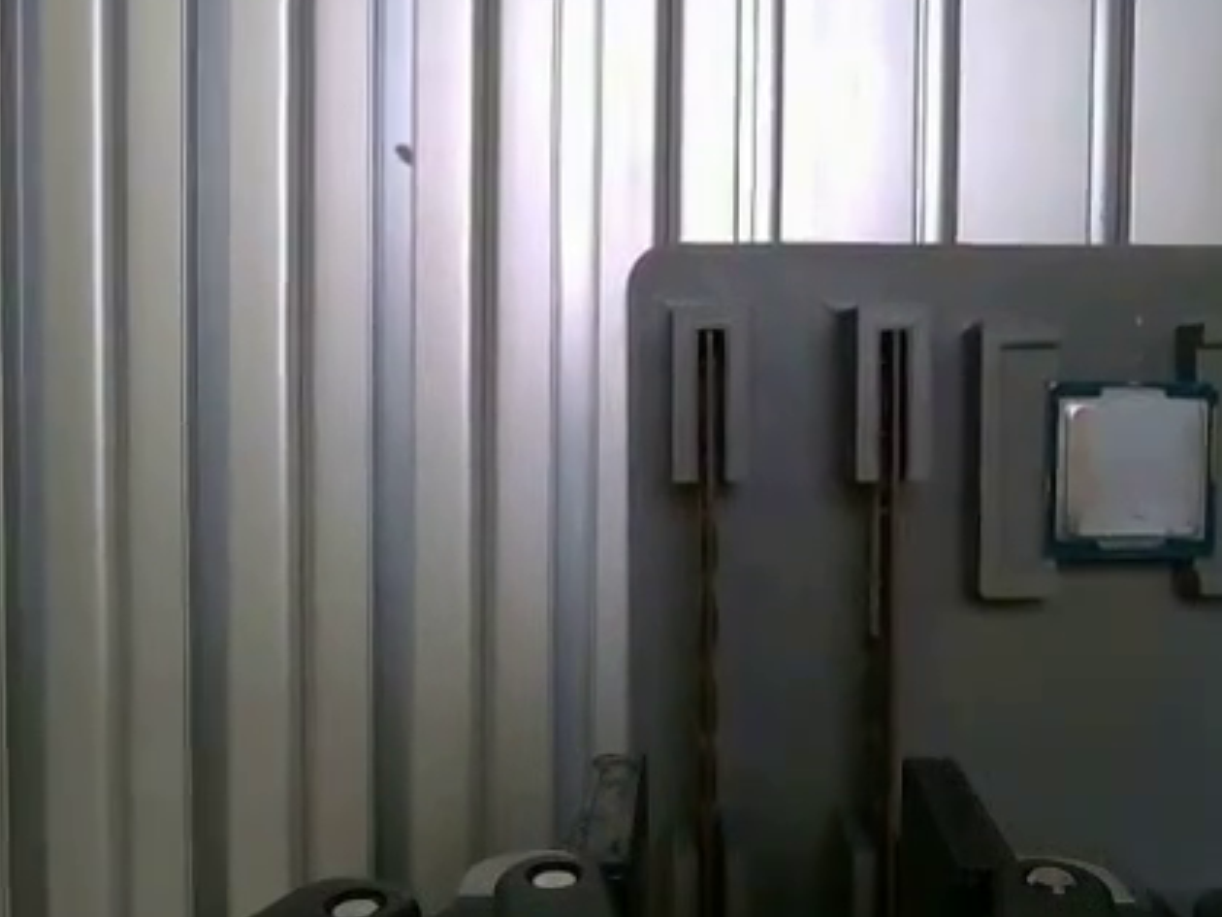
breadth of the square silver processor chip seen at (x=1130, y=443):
3.3cm
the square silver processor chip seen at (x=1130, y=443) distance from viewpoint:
23.7cm
